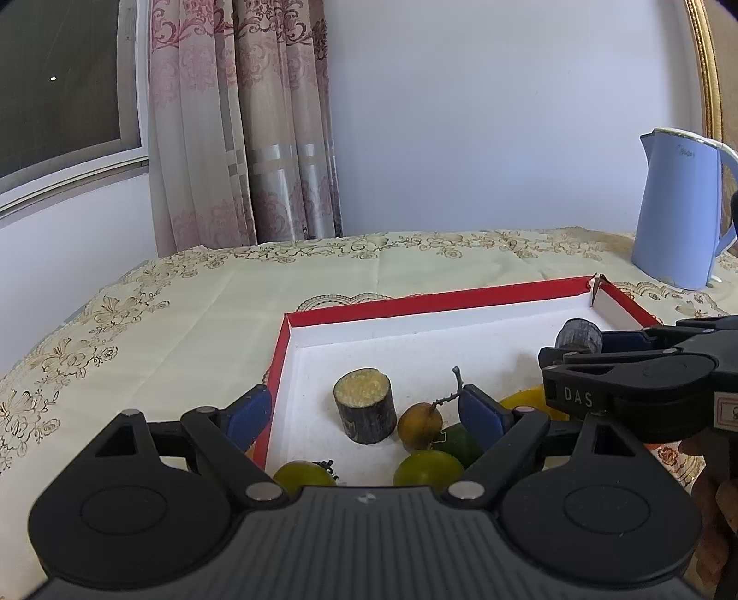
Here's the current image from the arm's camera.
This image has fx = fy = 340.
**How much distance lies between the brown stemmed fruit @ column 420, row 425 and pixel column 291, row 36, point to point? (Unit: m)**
1.097

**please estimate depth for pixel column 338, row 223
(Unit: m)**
1.300

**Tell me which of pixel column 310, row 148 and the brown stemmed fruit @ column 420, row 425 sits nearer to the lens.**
brown stemmed fruit @ column 420, row 425

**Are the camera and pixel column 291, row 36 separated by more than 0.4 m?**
Yes.

